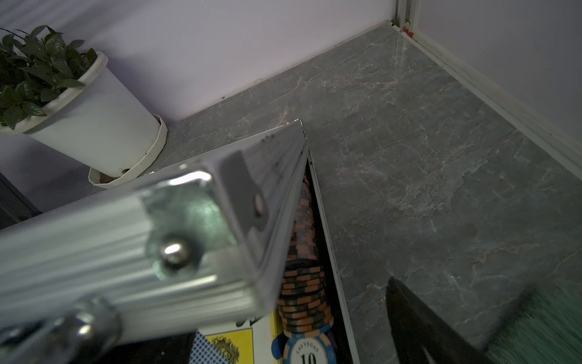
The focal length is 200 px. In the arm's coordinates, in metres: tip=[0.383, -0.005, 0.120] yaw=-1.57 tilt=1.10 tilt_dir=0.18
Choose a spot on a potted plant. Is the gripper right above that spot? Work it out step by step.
Potted plant: at (65, 102)
Spot straight below the gripper: (332, 311)
Error right in the image: about -0.302 m
Error up in the image: about 0.210 m
Image right, in the arm's axes = (cos(yaw), sin(yaw)) = (cos(-1.57), sin(-1.57)) = (0.001, -1.000)
Image up, in the arm's axes = (-sin(yaw), cos(yaw)) = (1.000, 0.001)
Move = error right * image right + error up * image up = -0.302 * (0.001, -1.000) + 0.210 * (1.000, 0.001) = (0.210, 0.302) m
Goal = tip + move = (0.383, -0.005) + (0.210, 0.302) = (0.593, 0.297) m
Length of the move = sqrt(0.210^2 + 0.302^2) = 0.368 m
Lined up (within 0.02 m)? 0.368 >= 0.02, so no
